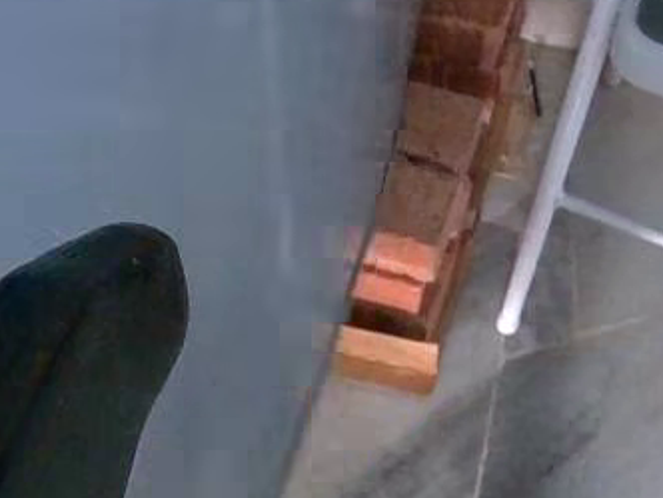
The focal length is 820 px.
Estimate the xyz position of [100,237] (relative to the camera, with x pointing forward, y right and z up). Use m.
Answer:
(0.095, -0.027, 0.001)

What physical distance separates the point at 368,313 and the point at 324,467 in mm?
152

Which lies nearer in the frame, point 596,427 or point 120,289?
point 120,289

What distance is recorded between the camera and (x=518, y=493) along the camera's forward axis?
75.8 centimetres

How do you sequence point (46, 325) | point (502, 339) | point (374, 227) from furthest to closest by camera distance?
point (502, 339)
point (374, 227)
point (46, 325)

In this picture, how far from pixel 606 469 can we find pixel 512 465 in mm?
90

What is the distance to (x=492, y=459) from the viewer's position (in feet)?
2.545

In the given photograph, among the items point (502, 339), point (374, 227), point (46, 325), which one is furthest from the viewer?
point (502, 339)

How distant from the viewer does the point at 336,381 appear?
2.706 feet

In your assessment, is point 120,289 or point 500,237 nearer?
point 120,289

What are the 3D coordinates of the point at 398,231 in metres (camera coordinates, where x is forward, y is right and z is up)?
(0.700, 0.058, 0.016)

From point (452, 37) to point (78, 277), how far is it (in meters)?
0.801

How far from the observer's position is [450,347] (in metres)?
0.835

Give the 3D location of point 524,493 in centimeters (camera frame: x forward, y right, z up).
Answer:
(75.8, 18.1, -22.9)

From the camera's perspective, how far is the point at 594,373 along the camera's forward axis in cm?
81.2

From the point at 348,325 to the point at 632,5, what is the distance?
15.91 inches

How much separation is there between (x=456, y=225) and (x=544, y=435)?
0.732ft

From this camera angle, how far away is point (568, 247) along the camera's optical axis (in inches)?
34.65

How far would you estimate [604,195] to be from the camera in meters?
0.909

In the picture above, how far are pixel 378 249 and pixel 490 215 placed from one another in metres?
0.237

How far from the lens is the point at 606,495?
0.753 metres

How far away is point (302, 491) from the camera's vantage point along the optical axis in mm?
770

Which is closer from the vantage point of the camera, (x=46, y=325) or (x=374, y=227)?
(x=46, y=325)
